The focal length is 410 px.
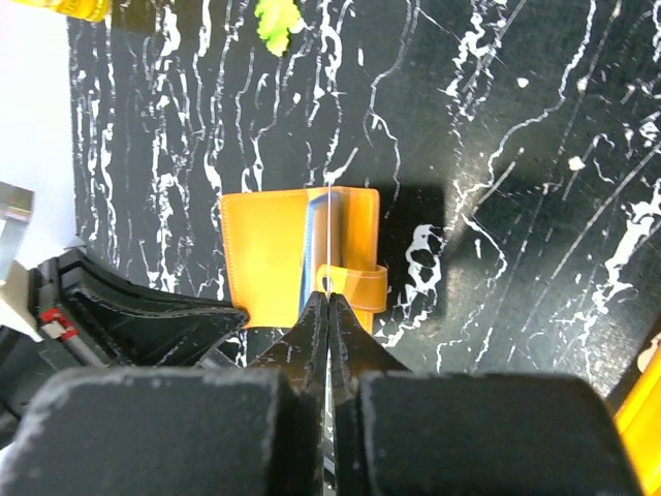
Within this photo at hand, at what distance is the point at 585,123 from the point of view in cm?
18.8

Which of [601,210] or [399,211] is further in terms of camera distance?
[399,211]

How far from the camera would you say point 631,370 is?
0.194 metres

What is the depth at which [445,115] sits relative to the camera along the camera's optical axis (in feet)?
0.750

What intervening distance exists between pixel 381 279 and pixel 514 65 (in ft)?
0.423

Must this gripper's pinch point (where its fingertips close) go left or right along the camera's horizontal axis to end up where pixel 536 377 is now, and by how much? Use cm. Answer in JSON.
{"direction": "right", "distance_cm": 1.9}

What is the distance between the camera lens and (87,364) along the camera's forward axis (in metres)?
0.218

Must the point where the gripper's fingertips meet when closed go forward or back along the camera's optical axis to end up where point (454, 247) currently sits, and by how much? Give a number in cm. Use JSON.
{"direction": "forward", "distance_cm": 9.0}

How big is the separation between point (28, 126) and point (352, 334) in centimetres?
63.1

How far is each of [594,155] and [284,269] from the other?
0.192m

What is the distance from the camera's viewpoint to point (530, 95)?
200 millimetres

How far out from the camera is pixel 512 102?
0.206 meters

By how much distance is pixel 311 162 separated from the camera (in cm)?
29.6

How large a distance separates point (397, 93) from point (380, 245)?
96mm

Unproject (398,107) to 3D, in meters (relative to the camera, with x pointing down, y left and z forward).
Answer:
(-0.088, -0.039, 0.246)

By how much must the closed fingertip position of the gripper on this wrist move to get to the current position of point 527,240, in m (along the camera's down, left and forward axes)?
(-0.026, -0.104, 0.064)

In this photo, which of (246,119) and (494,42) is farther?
(246,119)

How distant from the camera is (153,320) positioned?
0.247 metres

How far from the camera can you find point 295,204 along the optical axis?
267mm

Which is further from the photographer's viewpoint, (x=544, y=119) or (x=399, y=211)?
(x=399, y=211)

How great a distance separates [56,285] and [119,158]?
1.029ft

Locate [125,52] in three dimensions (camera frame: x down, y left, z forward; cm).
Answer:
(-21.4, 22.4, 42.8)

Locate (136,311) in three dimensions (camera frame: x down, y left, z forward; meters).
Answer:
(0.035, 0.116, 0.237)

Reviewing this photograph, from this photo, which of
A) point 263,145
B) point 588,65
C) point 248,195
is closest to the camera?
point 588,65

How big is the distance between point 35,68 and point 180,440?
663 mm

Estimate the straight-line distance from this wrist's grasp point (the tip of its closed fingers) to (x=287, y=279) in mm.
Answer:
140

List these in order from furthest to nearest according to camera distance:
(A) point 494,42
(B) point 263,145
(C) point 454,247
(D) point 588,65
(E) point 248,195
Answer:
(B) point 263,145
(E) point 248,195
(C) point 454,247
(A) point 494,42
(D) point 588,65
